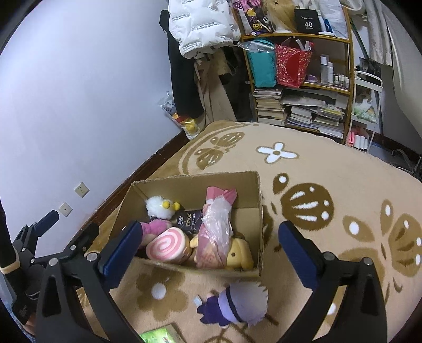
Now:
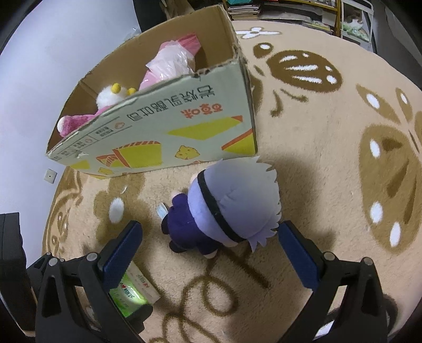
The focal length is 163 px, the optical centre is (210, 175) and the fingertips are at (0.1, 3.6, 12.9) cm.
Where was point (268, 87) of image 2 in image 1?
[277, 226]
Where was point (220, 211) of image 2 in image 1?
[236, 311]
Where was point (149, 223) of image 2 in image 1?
[186, 305]
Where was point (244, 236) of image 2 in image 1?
[245, 320]
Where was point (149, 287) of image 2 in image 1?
[180, 340]
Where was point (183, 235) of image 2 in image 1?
[212, 317]
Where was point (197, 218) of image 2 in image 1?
[224, 312]
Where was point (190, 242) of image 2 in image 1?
[215, 321]
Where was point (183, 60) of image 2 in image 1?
[226, 219]
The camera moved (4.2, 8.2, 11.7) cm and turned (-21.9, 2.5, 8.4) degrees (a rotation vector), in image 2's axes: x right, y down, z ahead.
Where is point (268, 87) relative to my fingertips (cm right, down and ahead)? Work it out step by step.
In image 1: (277, 226)
Lens distortion: too large to triangulate
Estimated depth ≈ 18.0 cm
Right of the camera ≈ 7.5 cm
Down from the camera ≈ -11.3 cm
From the fingertips = (right, down, depth) - fingertips = (7.5, -11.3, 18.0) - (0.1, 3.6, 12.9) = (7.4, -14.9, 5.1) cm
Is that point where the fingertips would close? no
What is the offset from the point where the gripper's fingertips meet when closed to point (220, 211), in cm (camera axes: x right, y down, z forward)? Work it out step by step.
In image 1: (236, 311)
Lens distortion: too large to triangulate
Estimated depth ≈ 10.6 cm
Right of the camera = (x - centre x) * depth / focal length = (220 - 210) * 10.6 / 163 = 0.7 cm
Down from the camera = (y - centre y) * depth / focal length = (211 - 175) * 10.6 / 163 = 2.3 cm
From the fingertips = (right, down, depth) - fingertips = (0.7, 2.3, 10.6) - (0.1, 3.6, 12.9) = (0.6, -1.3, -2.3) cm
Is that point where the fingertips would close? maybe
